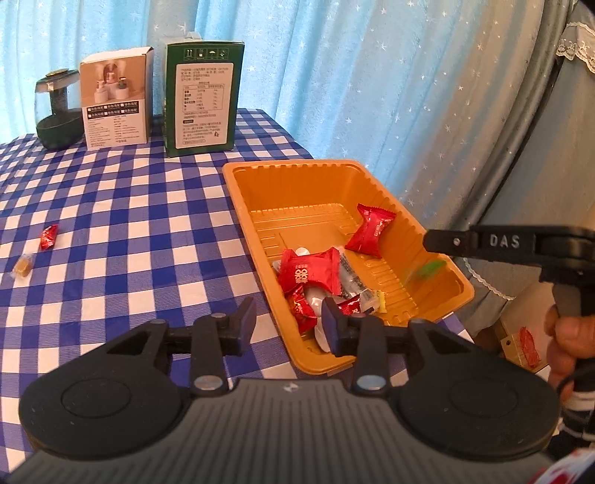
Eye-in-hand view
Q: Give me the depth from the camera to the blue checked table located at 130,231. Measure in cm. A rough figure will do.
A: The camera is 31 cm from the blue checked table located at 130,231.
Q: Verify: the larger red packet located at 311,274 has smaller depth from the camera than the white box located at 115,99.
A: yes
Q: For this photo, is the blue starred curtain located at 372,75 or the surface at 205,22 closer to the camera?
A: the surface at 205,22
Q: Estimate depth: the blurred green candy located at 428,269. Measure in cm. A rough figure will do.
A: About 30 cm from the camera.
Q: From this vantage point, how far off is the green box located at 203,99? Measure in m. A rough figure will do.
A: 0.40 m.
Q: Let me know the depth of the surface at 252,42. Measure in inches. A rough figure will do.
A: Its depth is about 23 in.
